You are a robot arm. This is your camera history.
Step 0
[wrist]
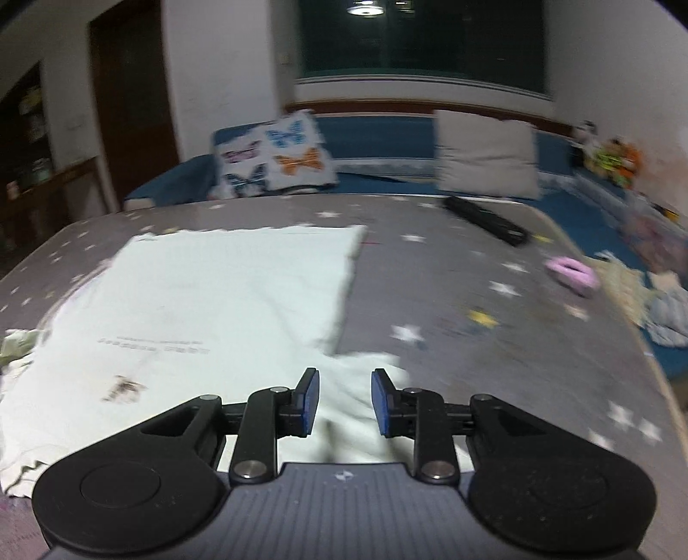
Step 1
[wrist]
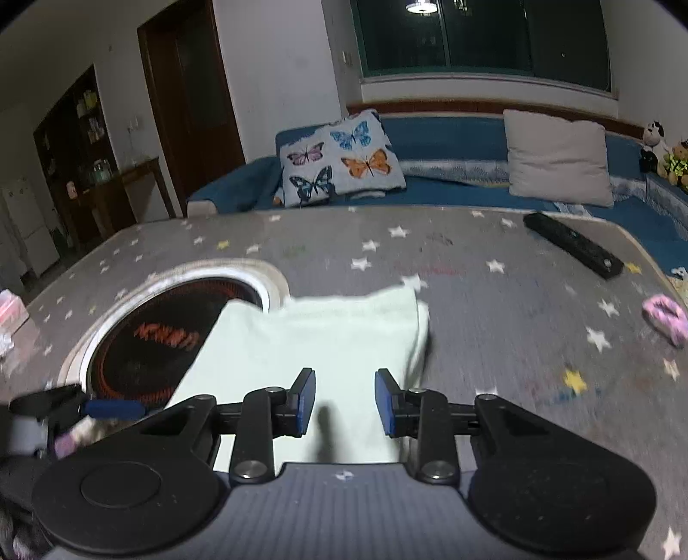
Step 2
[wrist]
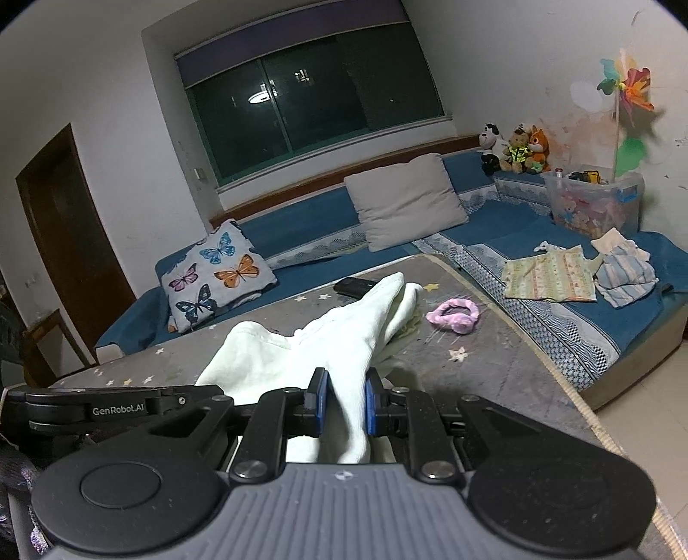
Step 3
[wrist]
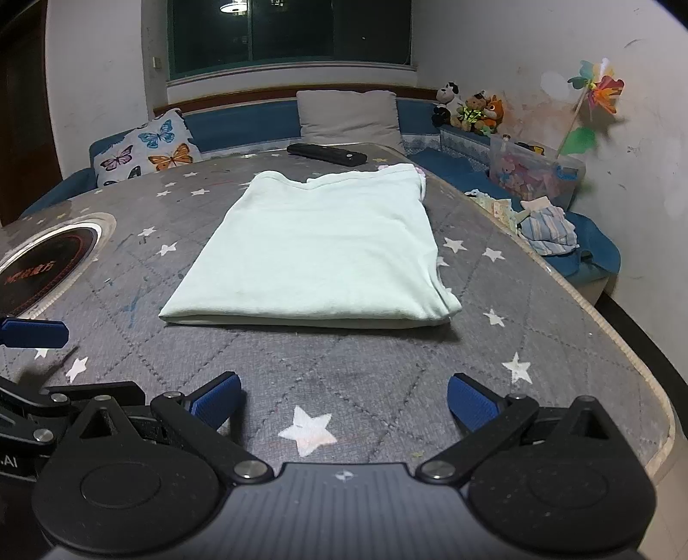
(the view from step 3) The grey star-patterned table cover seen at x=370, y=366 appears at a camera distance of 17 centimetres.
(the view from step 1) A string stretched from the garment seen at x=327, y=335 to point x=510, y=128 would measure 166 centimetres.
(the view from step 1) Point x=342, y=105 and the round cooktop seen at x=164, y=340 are 197 centimetres apart.
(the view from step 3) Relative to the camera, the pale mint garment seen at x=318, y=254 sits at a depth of 22 centimetres.
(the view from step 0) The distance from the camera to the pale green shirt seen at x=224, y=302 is 31 centimetres.
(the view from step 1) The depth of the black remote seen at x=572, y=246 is 32 centimetres.
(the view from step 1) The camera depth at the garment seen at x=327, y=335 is 22 centimetres.
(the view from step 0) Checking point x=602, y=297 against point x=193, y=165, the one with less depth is point x=602, y=297.
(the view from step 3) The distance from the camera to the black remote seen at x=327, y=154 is 50 centimetres.
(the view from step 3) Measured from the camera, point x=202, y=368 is 17 centimetres away.
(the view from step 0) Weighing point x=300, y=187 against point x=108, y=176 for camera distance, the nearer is point x=300, y=187.
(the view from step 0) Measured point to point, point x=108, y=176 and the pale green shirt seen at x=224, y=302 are 295 centimetres apart.
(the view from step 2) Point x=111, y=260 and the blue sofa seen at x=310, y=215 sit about 167 centimetres from each other.
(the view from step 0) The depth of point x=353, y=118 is 163 centimetres.
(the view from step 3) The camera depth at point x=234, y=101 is 183 centimetres.
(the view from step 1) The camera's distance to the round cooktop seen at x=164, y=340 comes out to 32 centimetres.
